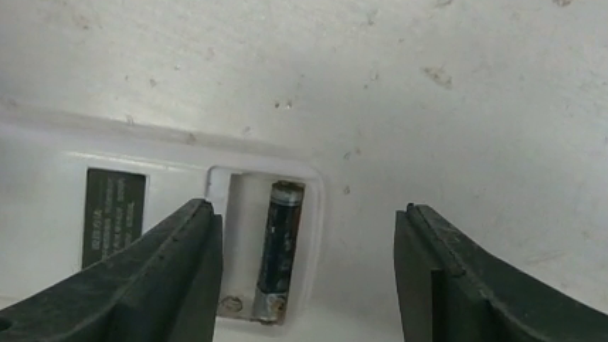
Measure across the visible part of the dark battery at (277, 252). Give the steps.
Physical span ≈ 4.3 cm
Edges: (267, 320), (289, 181)
Apparent span = √((289 - 267)² + (320 - 181)²) = 141 px
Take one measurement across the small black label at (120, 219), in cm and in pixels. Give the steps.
Physical span ≈ 1.7 cm
Edges: (84, 217), (142, 221)
Apparent span = √((142 - 84)² + (221 - 217)²) = 58 px
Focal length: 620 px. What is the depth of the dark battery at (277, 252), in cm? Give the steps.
Depth = focal length × physical span / apparent span = 620 × 4.3 / 141 = 18.9 cm
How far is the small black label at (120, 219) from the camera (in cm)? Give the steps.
Depth = focal length × physical span / apparent span = 620 × 1.7 / 58 = 18.2 cm
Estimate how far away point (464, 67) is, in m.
0.190
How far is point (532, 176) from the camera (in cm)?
19.6
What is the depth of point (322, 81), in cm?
19.1
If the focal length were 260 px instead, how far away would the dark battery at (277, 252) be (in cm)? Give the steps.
Depth = focal length × physical span / apparent span = 260 × 4.3 / 141 = 7.9 cm
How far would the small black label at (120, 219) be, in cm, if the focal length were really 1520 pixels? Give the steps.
Depth = focal length × physical span / apparent span = 1520 × 1.7 / 58 = 44.6 cm
